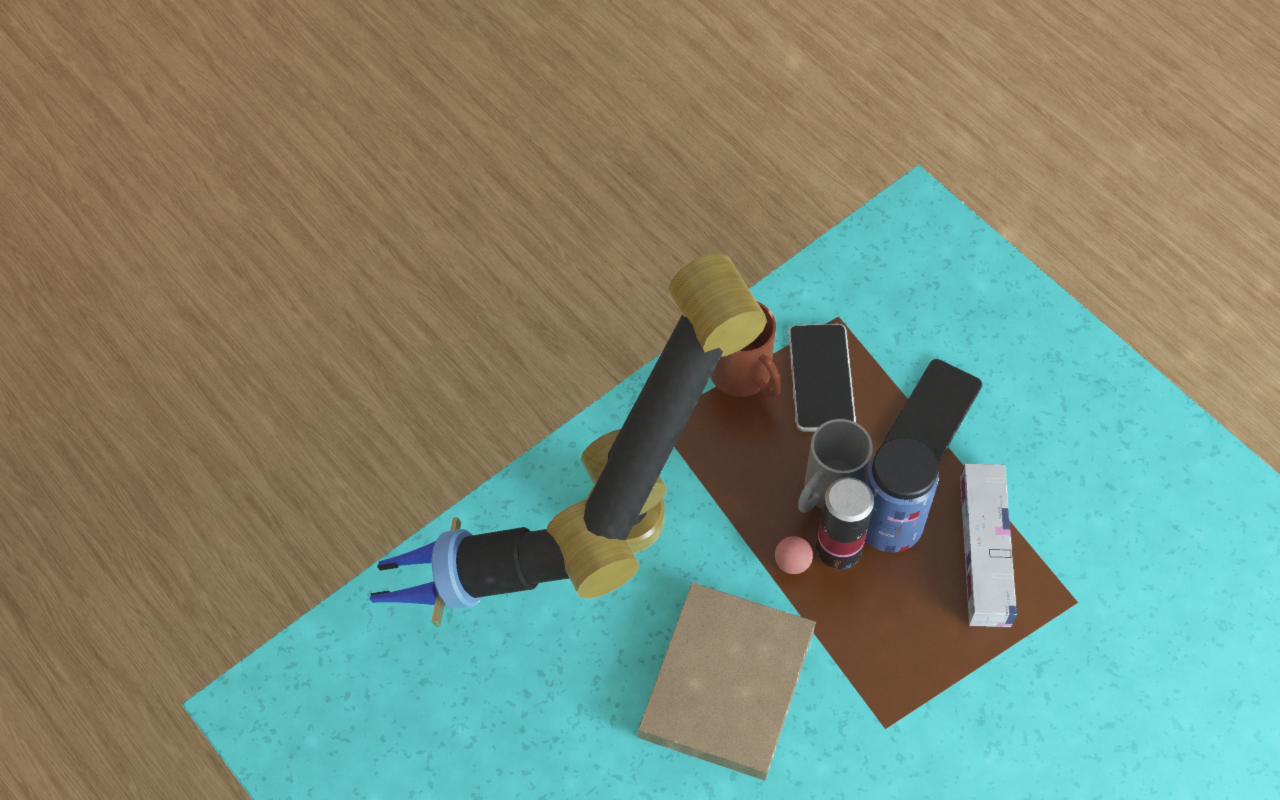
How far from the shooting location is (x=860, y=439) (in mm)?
1948

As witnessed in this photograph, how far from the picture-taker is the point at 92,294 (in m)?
2.866

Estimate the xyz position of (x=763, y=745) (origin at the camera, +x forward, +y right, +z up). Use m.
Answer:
(1.820, 0.131, -0.368)

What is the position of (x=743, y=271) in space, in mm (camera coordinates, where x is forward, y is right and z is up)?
(2876, 174, 216)

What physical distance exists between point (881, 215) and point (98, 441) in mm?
1325

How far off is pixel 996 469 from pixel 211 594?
125.0 cm

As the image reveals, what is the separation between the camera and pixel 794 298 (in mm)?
2134

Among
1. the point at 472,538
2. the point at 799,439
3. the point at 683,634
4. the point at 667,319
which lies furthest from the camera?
the point at 667,319

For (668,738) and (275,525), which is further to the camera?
(275,525)

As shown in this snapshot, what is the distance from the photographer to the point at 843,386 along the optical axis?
6.762 feet

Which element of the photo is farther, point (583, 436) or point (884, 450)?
point (583, 436)

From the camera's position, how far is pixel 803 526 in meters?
1.979

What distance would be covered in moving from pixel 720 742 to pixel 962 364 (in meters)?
0.575

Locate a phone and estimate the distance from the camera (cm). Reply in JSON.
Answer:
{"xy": [820, 375], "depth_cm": 206.9}

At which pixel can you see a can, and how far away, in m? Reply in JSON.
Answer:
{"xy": [844, 522], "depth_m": 1.842}

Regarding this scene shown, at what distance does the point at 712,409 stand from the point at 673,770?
448mm

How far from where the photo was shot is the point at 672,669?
1863mm

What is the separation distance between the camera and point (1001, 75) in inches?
121.28

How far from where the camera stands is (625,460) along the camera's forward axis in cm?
168.6
